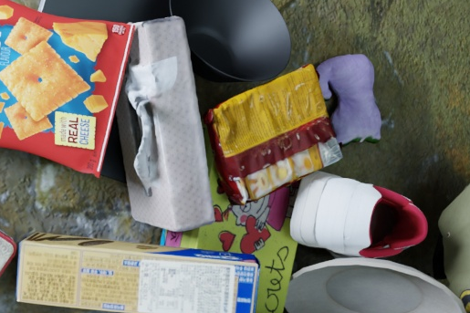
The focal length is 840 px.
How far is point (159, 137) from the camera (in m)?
0.697
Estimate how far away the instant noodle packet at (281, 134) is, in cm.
76.8
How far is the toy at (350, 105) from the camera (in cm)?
91.3
